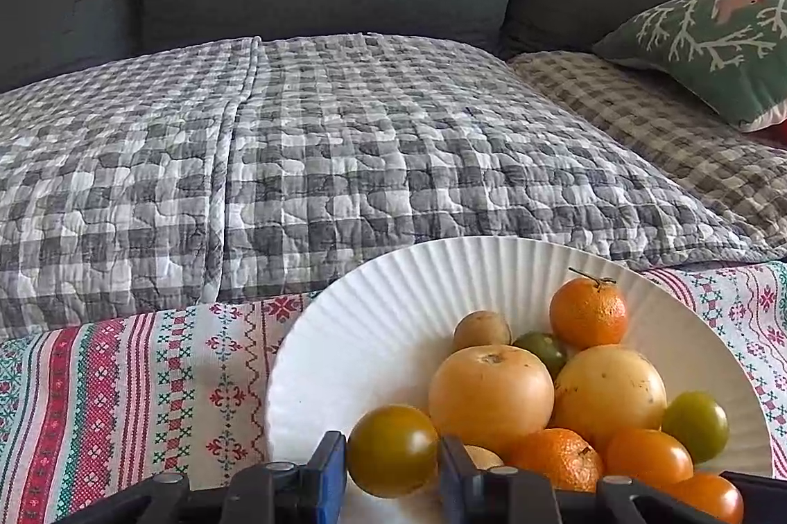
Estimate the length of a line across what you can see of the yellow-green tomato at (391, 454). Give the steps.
True span ≈ 2.7 cm
Edges: (391, 405), (391, 497)
Span in the image = 497 − 405 = 92 px
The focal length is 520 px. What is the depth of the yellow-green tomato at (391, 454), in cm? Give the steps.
Distance = focal length × true span ÷ span in the image = 520 × 2.7 ÷ 92 = 15.3 cm
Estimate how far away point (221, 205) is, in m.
0.280
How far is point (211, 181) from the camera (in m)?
0.285
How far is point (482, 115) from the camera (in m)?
0.375
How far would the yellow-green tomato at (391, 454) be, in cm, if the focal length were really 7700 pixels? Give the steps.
Distance = focal length × true span ÷ span in the image = 7700 × 2.7 ÷ 92 = 226.0 cm
